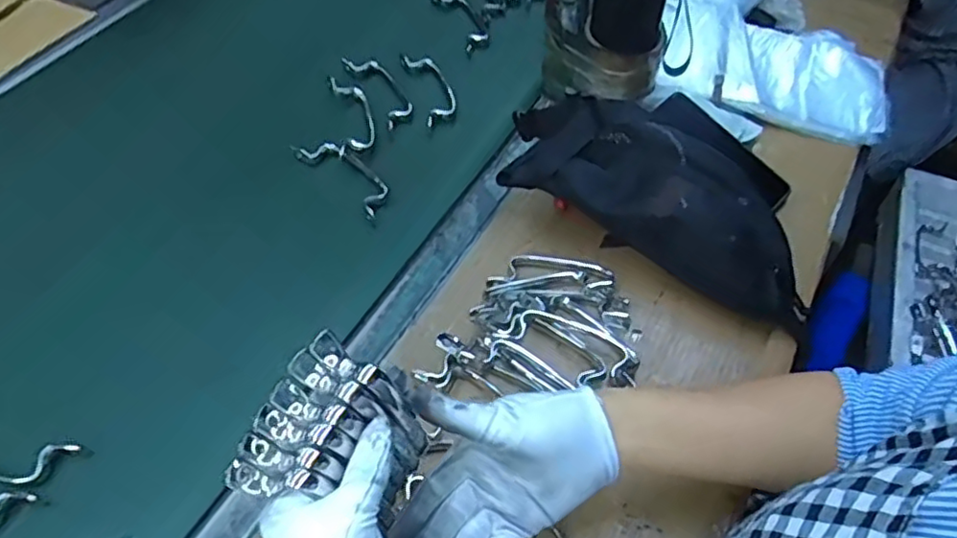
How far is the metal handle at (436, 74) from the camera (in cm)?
73.2
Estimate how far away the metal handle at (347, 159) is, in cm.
64.7
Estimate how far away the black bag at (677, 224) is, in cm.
60.5
